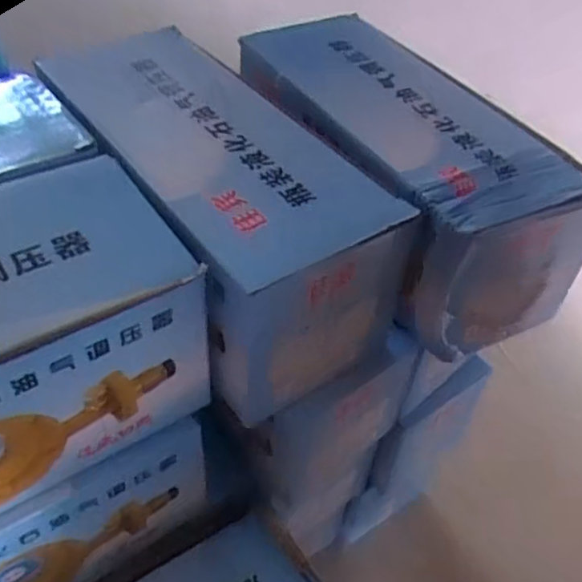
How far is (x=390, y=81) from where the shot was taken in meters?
0.29

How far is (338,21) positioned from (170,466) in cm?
23.8

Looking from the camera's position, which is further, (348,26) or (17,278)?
(348,26)

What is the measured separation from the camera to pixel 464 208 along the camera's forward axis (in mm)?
232

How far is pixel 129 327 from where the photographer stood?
0.19 meters

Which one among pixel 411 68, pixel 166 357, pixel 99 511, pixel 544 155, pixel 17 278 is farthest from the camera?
pixel 411 68

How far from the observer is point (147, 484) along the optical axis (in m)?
0.25

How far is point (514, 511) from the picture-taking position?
0.48 meters

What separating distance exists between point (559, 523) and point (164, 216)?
1.333ft

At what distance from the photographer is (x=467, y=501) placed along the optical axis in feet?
1.56

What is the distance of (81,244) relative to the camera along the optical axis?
0.20 meters

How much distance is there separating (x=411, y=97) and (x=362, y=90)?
23 mm

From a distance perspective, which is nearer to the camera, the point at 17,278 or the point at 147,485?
the point at 17,278

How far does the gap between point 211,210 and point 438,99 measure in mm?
128

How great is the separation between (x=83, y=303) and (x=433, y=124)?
16.8 cm

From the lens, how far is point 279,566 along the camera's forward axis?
0.926ft

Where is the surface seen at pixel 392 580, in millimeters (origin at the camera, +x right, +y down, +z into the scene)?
(65, 185, 399)

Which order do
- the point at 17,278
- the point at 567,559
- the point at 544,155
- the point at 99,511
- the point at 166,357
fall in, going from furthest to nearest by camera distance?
the point at 567,559
the point at 544,155
the point at 99,511
the point at 166,357
the point at 17,278

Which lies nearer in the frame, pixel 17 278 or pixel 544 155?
pixel 17 278

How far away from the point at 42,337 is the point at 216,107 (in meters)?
0.13

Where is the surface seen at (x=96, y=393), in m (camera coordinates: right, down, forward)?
(-0.062, 0.033, 0.201)

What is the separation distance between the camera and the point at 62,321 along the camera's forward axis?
0.18 metres

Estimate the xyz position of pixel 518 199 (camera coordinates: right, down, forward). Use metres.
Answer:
(0.087, -0.035, 0.238)
